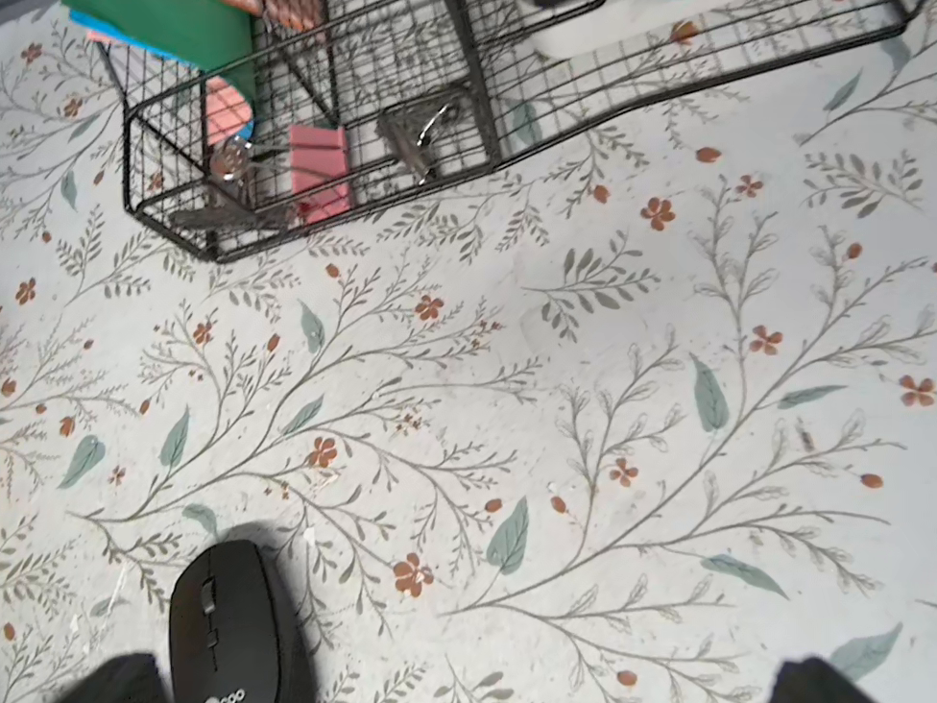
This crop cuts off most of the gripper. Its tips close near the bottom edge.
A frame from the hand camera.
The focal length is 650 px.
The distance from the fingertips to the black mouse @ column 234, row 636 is 0.25 meters.
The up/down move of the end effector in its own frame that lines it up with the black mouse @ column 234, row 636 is 0.17 meters down.
